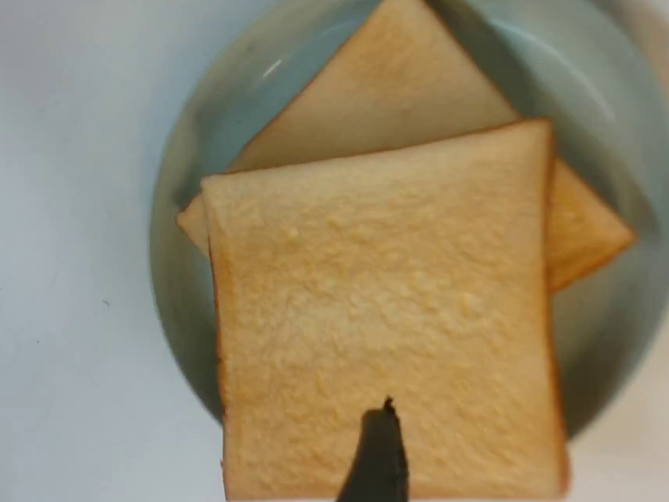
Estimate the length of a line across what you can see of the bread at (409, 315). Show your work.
True size ≈ 11.6 cm
Edges: (218, 325), (548, 309)
Size in the image = √((548 - 218)² + (325 - 309)²) = 330 px
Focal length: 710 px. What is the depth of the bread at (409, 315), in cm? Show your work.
Depth = focal length × true size / size in the image = 710 × 11.6 / 330 = 25.0 cm
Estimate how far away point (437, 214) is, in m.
0.236
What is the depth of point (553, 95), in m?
0.248
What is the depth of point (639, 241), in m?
0.238
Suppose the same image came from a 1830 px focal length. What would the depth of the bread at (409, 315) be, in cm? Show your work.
Depth = focal length × true size / size in the image = 1830 × 11.6 / 330 = 64.3 cm
